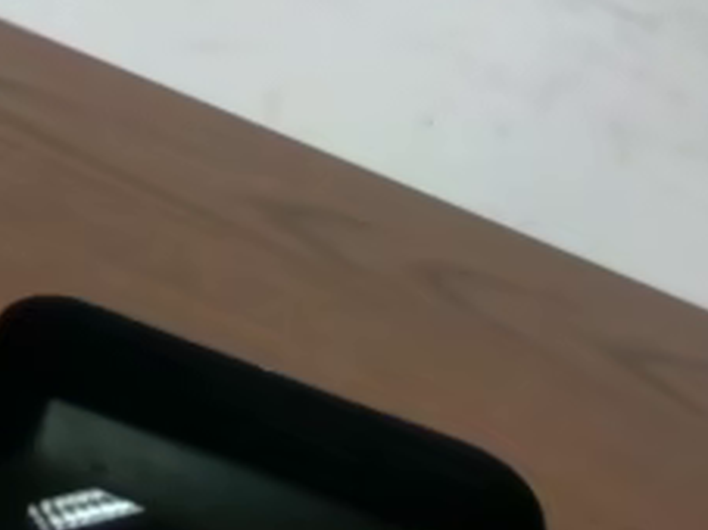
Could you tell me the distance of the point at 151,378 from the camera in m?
0.325

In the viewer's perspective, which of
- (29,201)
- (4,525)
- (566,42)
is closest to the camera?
(4,525)

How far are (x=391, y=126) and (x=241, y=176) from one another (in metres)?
0.101

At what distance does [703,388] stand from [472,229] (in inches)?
5.91

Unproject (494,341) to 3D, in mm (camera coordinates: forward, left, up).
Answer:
(501, -66, -37)

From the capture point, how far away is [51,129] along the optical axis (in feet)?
1.639

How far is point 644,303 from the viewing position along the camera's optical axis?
611 millimetres

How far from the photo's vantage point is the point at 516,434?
17.46 inches

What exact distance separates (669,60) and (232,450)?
355 millimetres

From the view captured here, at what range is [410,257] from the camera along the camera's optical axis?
1.777 feet

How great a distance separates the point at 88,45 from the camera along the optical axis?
57.6 centimetres

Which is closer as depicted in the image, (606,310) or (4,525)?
(4,525)

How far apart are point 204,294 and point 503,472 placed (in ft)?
0.522

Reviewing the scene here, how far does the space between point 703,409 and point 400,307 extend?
16.6 cm

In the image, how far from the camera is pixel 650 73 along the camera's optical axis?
0.570 meters

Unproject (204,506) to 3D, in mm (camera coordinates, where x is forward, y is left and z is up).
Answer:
(328, 50, -80)

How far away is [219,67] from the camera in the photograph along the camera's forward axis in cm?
57.9

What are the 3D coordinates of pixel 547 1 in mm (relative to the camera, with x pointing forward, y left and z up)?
(553, -100, 139)

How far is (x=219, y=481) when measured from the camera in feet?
1.101

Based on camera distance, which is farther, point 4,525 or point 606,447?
point 606,447

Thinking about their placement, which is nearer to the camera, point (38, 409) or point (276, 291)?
point (38, 409)

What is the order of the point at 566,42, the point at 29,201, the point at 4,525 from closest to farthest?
the point at 4,525 < the point at 29,201 < the point at 566,42

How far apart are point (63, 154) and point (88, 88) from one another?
0.268 feet
